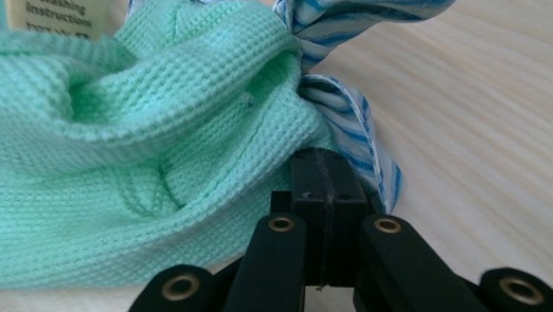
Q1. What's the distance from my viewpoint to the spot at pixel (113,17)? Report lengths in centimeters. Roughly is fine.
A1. 15cm

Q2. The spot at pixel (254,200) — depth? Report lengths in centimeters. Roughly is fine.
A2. 9cm

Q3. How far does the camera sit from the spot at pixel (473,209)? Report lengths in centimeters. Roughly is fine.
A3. 11cm

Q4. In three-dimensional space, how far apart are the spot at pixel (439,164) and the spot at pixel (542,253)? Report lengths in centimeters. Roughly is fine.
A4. 4cm

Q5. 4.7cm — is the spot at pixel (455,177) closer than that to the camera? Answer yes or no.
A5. No

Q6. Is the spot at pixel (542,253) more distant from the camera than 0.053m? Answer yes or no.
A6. Yes

